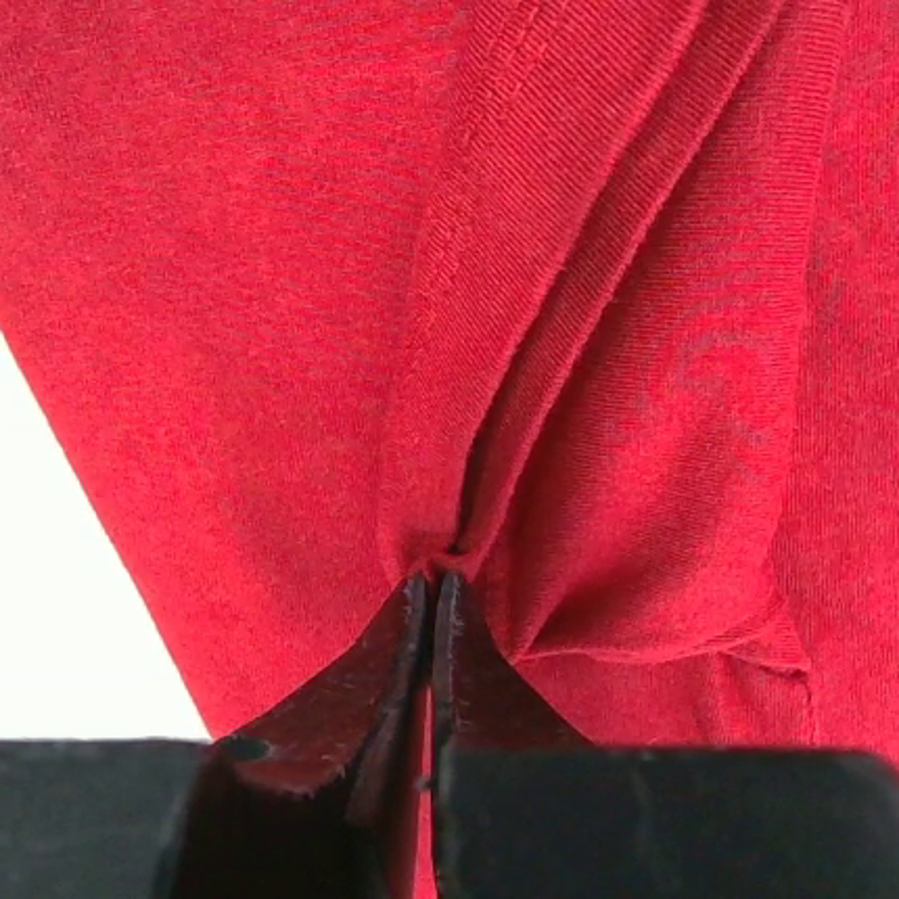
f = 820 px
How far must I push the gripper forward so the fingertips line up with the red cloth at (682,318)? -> about 1.9 centimetres
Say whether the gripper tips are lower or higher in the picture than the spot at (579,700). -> higher
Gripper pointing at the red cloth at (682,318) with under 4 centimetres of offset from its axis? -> no
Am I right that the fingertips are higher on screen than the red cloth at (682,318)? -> no
